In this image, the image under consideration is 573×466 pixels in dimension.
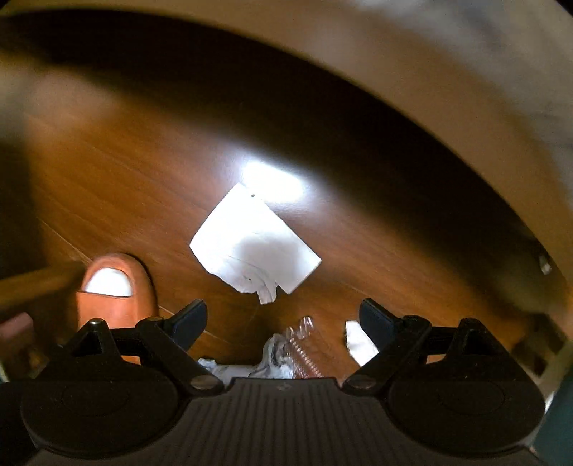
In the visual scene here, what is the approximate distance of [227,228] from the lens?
310 millimetres

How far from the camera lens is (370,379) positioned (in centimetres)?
6.1

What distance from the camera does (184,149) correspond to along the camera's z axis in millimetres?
294

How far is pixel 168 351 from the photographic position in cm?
7.2

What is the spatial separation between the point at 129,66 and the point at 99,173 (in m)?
0.16

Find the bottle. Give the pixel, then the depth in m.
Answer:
[304,340], 0.335 m

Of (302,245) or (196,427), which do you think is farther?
(302,245)

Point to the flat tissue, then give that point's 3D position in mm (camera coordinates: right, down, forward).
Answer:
(254,247), at (-37, 9, 314)

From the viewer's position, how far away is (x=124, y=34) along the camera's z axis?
0.26 metres

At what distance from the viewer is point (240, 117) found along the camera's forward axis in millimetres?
290

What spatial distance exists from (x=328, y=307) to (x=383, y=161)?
19.1cm

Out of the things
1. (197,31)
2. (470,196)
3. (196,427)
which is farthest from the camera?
(470,196)

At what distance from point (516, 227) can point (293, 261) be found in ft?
1.21

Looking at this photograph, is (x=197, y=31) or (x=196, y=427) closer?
(x=196, y=427)

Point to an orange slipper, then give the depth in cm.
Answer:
(114, 286), 27.6 cm

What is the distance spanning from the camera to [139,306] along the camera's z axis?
0.935ft

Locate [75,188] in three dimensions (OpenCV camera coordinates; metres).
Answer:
(-0.303, -0.073, 0.297)

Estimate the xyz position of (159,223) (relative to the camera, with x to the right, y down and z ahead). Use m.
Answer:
(-0.157, -0.019, 0.308)

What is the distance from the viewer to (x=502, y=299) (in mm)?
340

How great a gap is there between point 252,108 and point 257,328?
27.0cm
